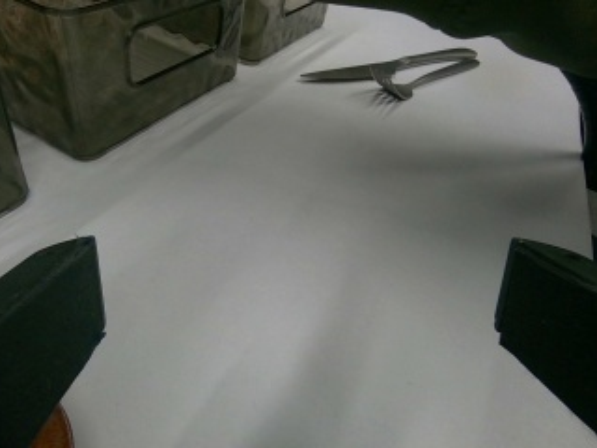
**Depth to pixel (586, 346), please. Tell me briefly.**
That's 7.0 cm.

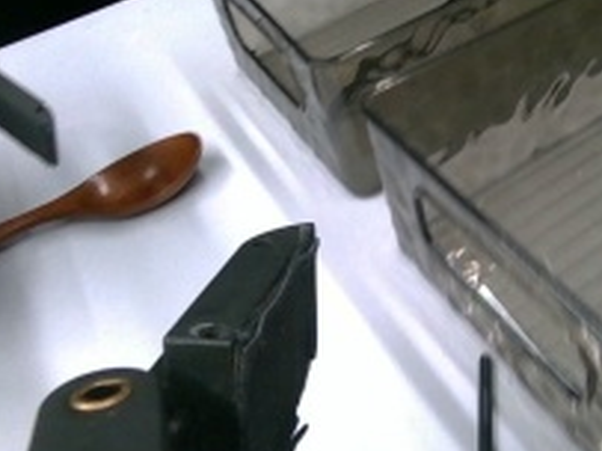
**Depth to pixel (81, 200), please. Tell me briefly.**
That's 33.0 cm.

